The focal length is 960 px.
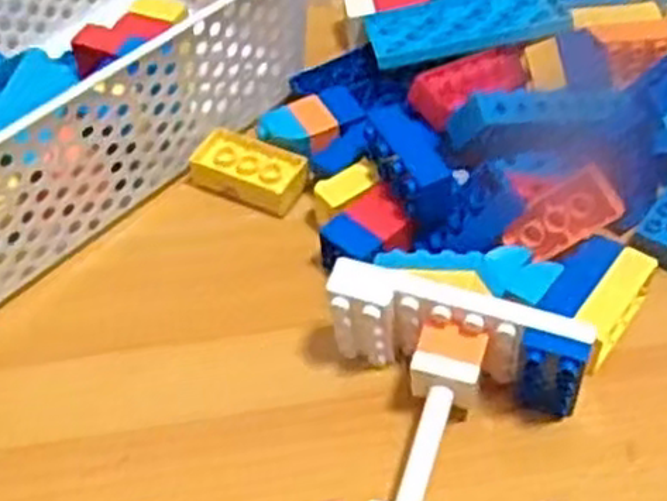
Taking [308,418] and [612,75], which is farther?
[612,75]

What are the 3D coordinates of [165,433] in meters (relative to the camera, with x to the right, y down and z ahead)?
(-0.085, 0.094, 0.498)

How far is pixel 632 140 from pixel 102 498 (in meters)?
0.354

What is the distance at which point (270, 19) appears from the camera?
0.577 metres

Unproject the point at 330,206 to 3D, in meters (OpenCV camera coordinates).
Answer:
(-0.001, -0.025, 0.543)

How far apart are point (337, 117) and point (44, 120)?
177 mm

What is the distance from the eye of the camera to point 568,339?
432mm

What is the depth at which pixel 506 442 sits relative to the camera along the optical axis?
0.468 meters

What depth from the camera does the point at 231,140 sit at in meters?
0.594

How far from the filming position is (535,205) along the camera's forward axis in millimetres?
530

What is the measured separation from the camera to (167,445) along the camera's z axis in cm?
49.5

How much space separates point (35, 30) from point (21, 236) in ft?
0.725

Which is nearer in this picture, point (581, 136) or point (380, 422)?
point (380, 422)

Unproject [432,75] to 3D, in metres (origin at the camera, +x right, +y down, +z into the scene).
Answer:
(0.060, -0.107, 0.581)

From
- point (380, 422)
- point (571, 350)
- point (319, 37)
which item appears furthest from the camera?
point (319, 37)

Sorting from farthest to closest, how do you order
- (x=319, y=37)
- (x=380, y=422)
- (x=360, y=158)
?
(x=319, y=37), (x=360, y=158), (x=380, y=422)

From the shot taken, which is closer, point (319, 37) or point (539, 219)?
point (539, 219)

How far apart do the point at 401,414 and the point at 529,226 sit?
5.16 inches

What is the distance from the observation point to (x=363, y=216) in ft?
1.754

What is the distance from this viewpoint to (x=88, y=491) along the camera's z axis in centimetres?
47.9

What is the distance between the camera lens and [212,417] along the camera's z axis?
1.651 ft

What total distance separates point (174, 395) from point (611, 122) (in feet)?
0.976

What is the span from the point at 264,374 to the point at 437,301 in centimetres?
11.3
